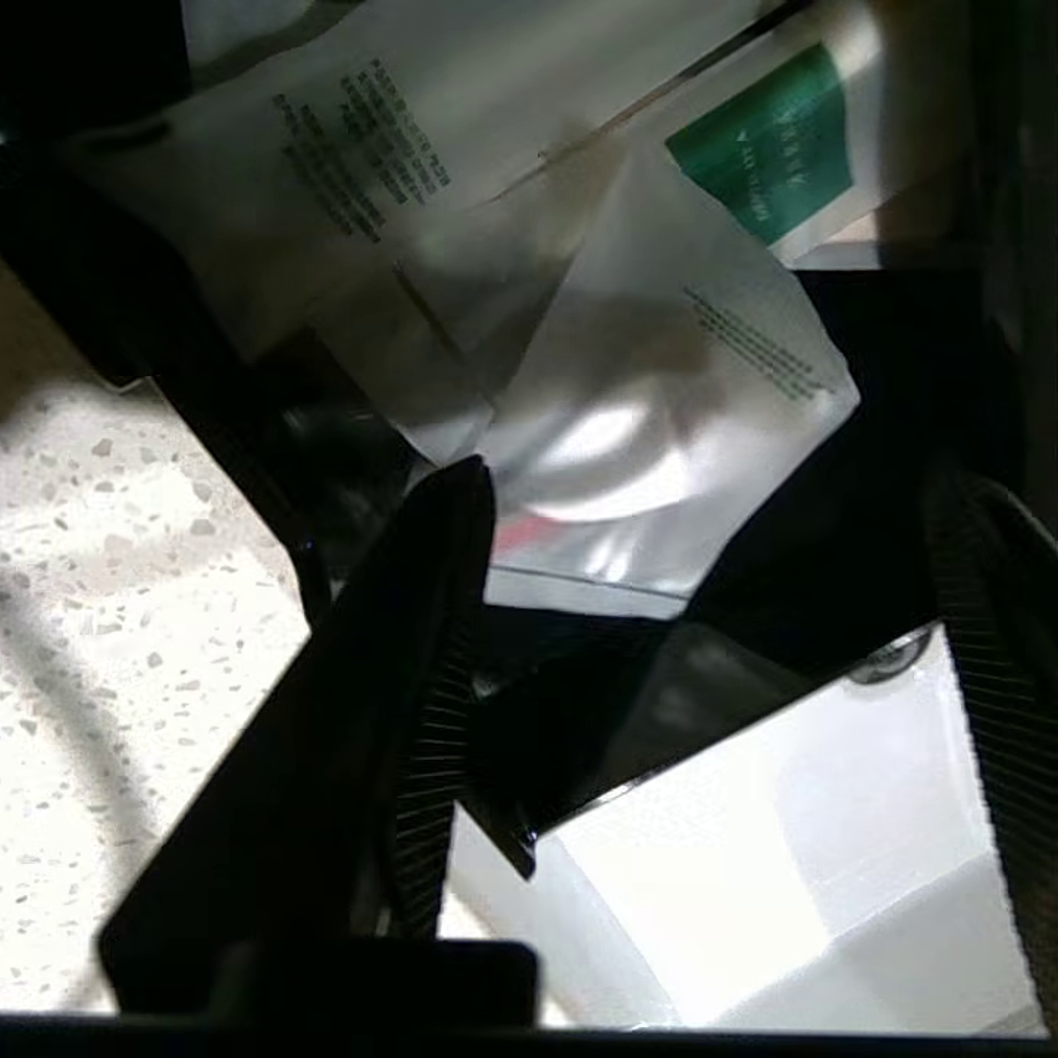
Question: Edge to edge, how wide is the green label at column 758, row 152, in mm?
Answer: 24 mm.

